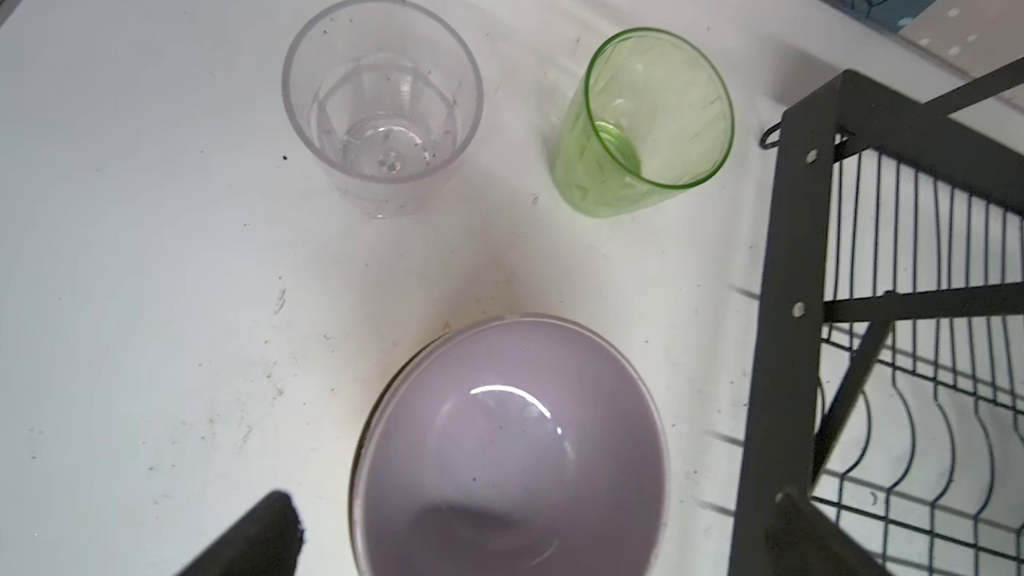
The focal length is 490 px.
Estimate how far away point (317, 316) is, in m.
0.265
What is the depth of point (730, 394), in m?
0.317
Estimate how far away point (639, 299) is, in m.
0.316
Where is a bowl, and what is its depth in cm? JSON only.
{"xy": [511, 463], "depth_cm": 23.9}
